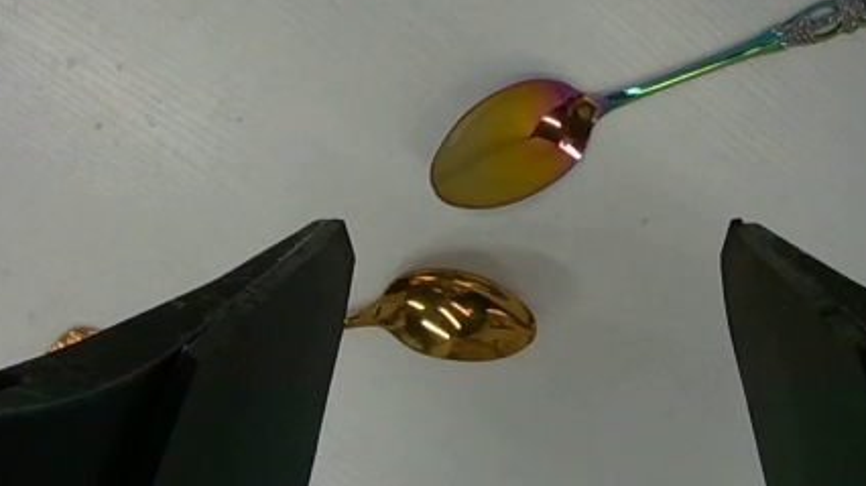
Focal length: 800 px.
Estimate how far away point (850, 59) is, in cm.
31.1
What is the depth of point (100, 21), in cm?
29.2
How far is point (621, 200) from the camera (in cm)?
32.3
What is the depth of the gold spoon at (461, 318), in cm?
31.4
